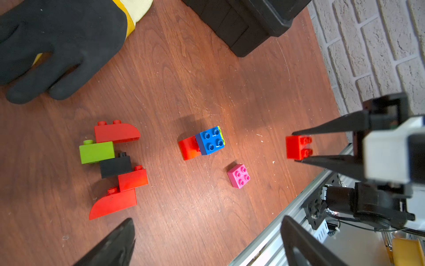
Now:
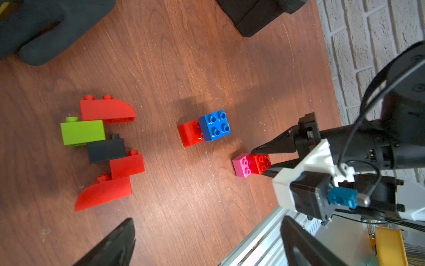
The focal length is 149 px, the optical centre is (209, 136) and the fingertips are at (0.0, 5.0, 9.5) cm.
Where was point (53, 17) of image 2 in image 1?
[75, 61]
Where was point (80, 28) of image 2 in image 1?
[95, 66]
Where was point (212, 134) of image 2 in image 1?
[207, 149]
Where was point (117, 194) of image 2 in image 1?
[124, 204]
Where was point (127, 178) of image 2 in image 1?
[133, 190]
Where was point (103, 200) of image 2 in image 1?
[113, 210]
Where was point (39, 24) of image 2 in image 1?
[64, 67]
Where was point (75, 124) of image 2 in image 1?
[90, 146]
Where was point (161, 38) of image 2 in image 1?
[162, 67]
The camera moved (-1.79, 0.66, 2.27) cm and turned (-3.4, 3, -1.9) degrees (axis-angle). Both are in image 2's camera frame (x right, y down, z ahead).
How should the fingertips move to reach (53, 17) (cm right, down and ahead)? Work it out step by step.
Match in image 1: (75, 61)
Lens distortion: small
Without the rotation = (75, 61) rotated by (3.4, -3, 1.9) degrees = (58, 40)
Parallax in y = 40 - 17 = 23 px
Pixels from centre = 40 - 136 = -96 px
Depth = (focal length * move down - pixels from centre * move ahead) / parallax = (149 * 0.66 - (-96) * 2.27) / 23 = (98.34 - (-217.92)) / 23 = 316.26 / 23 = 13.8 cm
Right of the camera ~ -14.4 cm
Down from the camera ~ -10.4 cm
Offset = (right, down, depth) - fingertips = (-14.4, -10.4, 13.8) - (0.0, 5.0, 9.5) = (-14.4, -15.4, 4.3) cm
If I closed now, would that point be between the fingertips? no
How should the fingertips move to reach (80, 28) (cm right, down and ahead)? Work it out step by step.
Match in image 1: (95, 66)
Lens distortion: small
Without the rotation = (95, 66) rotated by (3.4, -3, 1.9) degrees = (81, 47)
Parallax in y = 47 - 28 = 19 px
Pixels from centre = 47 - 136 = -89 px
Depth = (focal length * move down - pixels from centre * move ahead) / parallax = (149 * 0.66 - (-89) * 2.27) / 19 = (98.34 - (-202.03)) / 19 = 300.37 / 19 = 15.8 cm
Right of the camera ~ -13.7 cm
Down from the camera ~ -10.8 cm
Offset = (right, down, depth) - fingertips = (-13.7, -10.8, 15.8) - (0.0, 5.0, 9.5) = (-13.7, -15.8, 6.3) cm
If I closed now, would that point be between the fingertips? no
